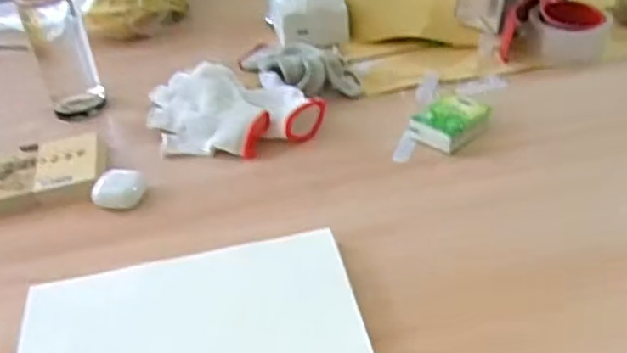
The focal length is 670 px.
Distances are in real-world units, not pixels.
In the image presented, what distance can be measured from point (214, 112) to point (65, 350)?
0.324 m

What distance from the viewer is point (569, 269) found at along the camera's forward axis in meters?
0.563

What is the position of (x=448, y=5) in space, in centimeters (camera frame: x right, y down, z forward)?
(19.1, -24.3, 95.3)

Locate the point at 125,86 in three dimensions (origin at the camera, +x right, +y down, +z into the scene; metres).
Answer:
(-0.249, -0.118, 0.887)

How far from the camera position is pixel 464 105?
0.720 meters

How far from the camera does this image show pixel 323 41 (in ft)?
2.953

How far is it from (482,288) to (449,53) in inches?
16.02

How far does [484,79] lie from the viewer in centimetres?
81.5

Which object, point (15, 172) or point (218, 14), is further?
point (218, 14)

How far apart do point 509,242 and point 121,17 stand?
0.645 meters

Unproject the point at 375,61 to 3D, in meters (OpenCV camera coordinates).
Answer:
(0.080, -0.149, 0.868)

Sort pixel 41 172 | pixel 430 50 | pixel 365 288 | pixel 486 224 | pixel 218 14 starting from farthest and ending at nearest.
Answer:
pixel 218 14
pixel 430 50
pixel 41 172
pixel 486 224
pixel 365 288

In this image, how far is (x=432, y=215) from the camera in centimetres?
64.3

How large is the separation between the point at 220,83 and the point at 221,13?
0.331m

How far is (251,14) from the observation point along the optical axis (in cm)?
106.7

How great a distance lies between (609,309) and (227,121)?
421 millimetres

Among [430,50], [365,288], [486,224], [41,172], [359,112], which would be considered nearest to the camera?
[365,288]

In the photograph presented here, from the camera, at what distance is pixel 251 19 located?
105.8cm

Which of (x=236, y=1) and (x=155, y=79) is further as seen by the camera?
(x=236, y=1)

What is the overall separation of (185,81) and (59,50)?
0.471ft

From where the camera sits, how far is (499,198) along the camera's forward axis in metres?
0.647

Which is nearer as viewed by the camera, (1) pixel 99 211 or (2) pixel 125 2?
(1) pixel 99 211

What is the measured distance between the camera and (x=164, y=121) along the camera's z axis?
759 mm
